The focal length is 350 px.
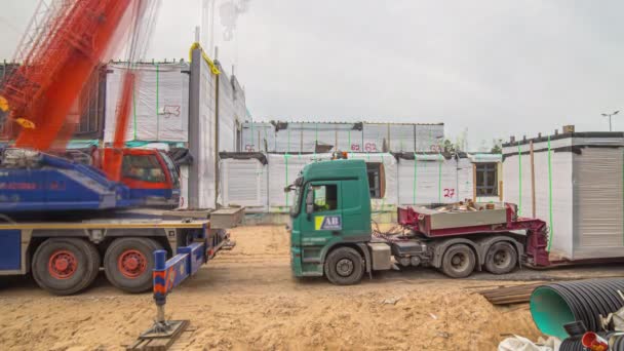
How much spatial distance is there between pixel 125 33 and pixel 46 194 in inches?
136

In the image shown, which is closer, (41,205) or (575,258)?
(41,205)

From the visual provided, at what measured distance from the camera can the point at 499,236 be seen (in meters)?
8.30

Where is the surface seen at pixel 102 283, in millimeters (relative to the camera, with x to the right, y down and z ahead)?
(-4767, 2459, 7887)

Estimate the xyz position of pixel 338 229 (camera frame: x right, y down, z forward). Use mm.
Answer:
(576, 1186, 7645)

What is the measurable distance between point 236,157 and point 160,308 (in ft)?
39.4

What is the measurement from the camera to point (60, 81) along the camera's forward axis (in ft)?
22.1

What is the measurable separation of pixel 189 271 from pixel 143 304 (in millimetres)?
1069

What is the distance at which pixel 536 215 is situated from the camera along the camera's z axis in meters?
9.18

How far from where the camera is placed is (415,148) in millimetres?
28203

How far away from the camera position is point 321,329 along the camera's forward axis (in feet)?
16.6

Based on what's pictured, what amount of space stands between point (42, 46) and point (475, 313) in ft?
29.3

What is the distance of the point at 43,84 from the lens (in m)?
6.55

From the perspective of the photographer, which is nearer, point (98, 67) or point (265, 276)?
point (98, 67)

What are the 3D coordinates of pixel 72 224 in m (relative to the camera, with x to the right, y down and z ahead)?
(-4.79, 0.98, 6.95)

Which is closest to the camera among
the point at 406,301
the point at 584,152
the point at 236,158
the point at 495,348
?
the point at 495,348

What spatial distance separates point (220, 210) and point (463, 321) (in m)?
5.28

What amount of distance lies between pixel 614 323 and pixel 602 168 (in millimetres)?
5990

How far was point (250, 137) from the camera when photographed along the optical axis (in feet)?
88.2

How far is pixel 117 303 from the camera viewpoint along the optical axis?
21.4 ft

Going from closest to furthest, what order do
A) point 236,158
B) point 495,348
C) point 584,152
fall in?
point 495,348 < point 584,152 < point 236,158

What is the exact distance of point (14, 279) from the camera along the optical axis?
27.0 feet

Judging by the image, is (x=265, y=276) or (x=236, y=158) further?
(x=236, y=158)
